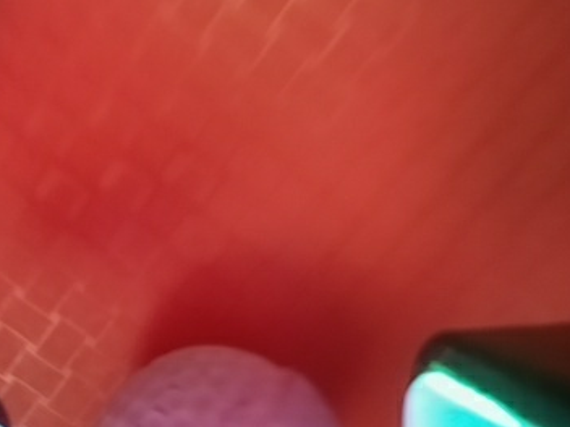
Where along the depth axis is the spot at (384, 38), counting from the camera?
Depth: 3.5 in.
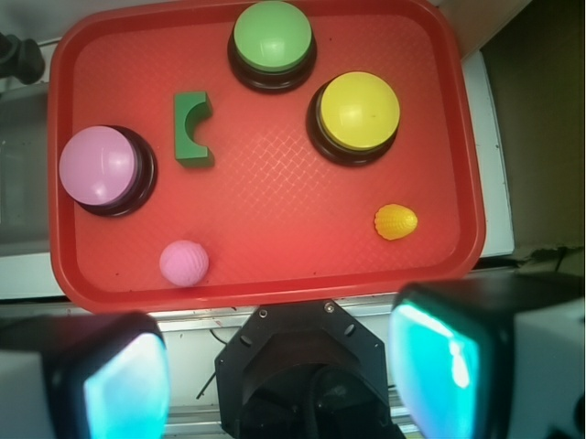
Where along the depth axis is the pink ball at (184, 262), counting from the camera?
Depth: 9.3 in.
